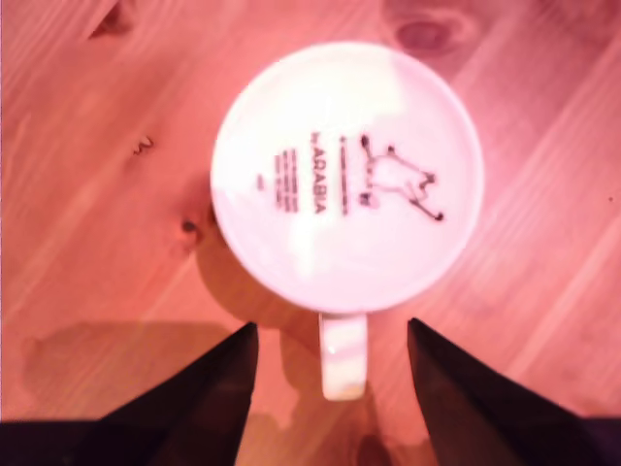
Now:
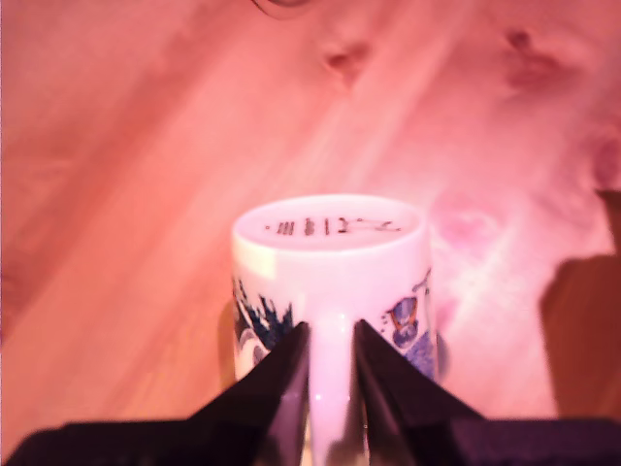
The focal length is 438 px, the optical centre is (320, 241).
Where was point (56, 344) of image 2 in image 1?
out of view
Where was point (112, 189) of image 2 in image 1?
out of view
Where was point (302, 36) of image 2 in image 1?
out of view
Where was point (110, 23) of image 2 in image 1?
out of view
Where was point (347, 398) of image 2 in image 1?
moved
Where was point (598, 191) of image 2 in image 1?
out of view
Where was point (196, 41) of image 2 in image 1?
out of view
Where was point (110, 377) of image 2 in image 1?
out of view
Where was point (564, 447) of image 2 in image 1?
on the gripper
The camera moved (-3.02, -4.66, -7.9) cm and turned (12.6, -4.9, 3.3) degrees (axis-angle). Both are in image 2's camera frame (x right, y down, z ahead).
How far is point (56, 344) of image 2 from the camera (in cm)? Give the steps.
Match in image 1: out of view, so can't triangulate
Depth ≈ 28.1 cm
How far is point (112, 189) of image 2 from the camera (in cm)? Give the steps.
Match in image 1: out of view, so can't triangulate
Depth ≈ 30.5 cm
